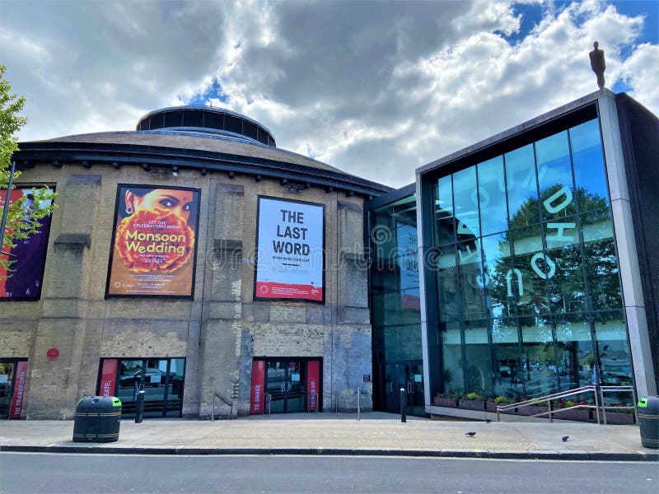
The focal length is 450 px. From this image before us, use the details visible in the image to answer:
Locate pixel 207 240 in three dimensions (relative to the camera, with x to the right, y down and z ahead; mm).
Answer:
(-5117, -260, 18953)

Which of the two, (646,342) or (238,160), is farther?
(238,160)

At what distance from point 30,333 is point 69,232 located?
4.05 meters

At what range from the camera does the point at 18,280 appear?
17.4 m

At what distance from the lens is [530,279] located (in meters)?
15.3

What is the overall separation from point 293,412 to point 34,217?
1260cm

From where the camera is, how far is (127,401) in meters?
17.1

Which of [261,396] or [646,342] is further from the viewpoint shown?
[261,396]

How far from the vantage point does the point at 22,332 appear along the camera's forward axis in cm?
1695

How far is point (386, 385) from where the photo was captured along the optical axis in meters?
20.7

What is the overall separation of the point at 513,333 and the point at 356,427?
6556 mm

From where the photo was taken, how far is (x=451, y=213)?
18.6 meters

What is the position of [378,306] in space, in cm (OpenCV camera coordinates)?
(238, 290, 2188)

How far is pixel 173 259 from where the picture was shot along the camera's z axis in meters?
18.4

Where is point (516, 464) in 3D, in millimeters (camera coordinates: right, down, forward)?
(3504, 4092, 8453)

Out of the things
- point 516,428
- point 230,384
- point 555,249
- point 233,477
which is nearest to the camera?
point 233,477

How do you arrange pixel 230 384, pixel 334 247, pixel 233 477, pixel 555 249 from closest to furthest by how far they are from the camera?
pixel 233 477, pixel 555 249, pixel 230 384, pixel 334 247

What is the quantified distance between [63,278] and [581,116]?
62.6 feet

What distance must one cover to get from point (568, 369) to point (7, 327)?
19.7 m

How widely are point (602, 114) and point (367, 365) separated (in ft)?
44.1

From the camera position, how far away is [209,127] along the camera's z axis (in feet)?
100

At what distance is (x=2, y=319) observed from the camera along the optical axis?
55.9 feet

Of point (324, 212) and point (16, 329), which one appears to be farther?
point (324, 212)
